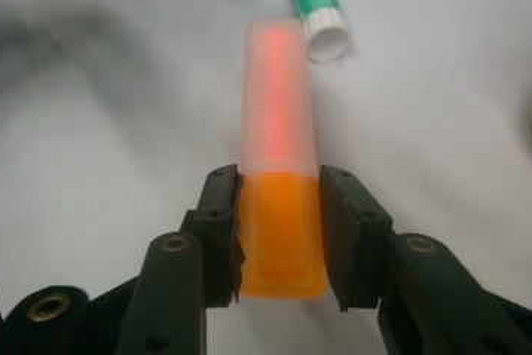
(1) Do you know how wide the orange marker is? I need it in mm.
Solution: 21 mm
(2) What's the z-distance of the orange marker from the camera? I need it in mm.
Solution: 81 mm
